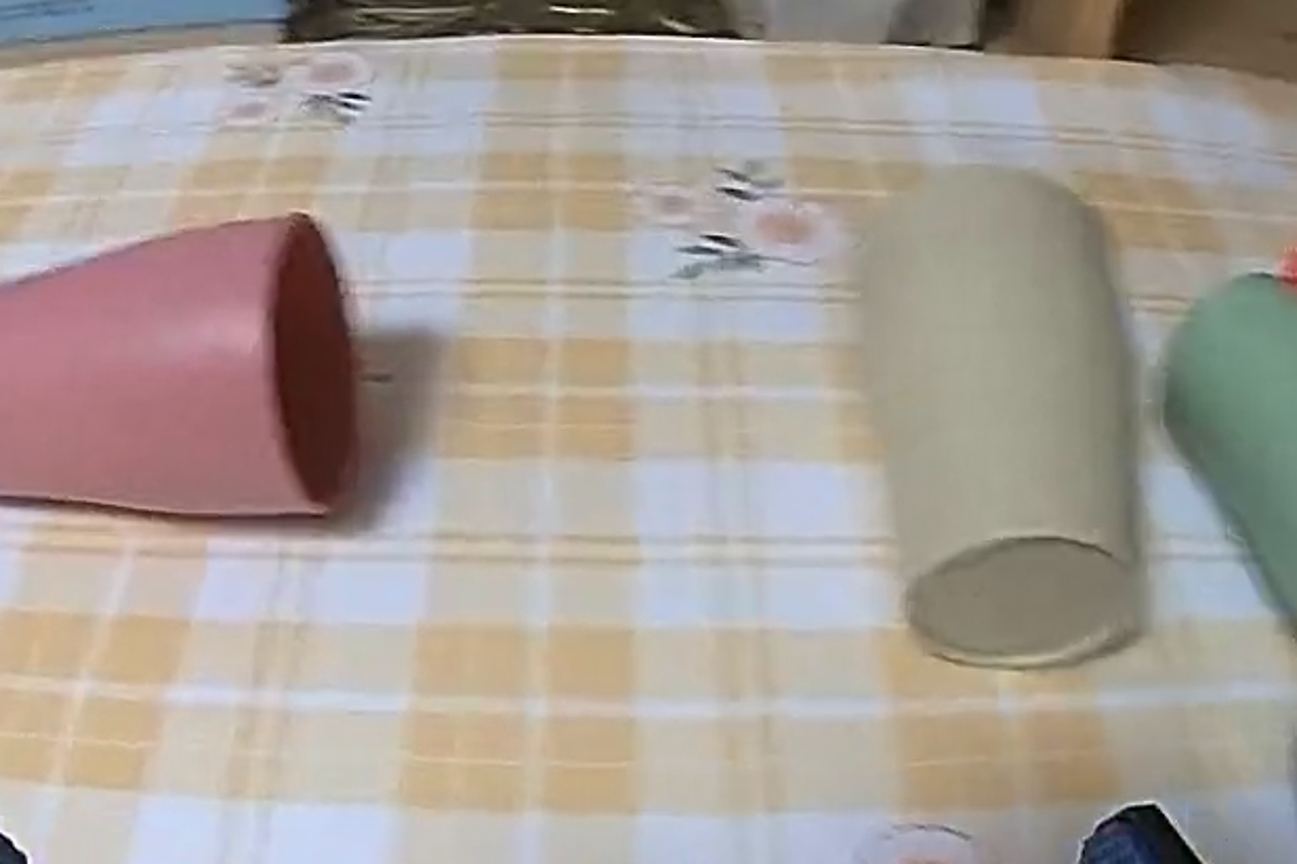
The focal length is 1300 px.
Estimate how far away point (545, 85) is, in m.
0.480
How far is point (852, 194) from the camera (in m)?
0.420
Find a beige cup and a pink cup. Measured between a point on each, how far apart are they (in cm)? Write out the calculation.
Beige cup: at (993, 331), depth ≈ 27.4 cm
Pink cup: at (162, 377), depth ≈ 27.5 cm
Gap across the image ≈ 18.3 cm
Depth gap = 27.5 - 27.4 = 0.1 cm
Straight-line distance = sqrt(gap across the image^2 + depth gap^2) = sqrt(18.3^2 + 0.1^2) = 18.3 cm
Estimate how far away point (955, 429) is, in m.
0.266
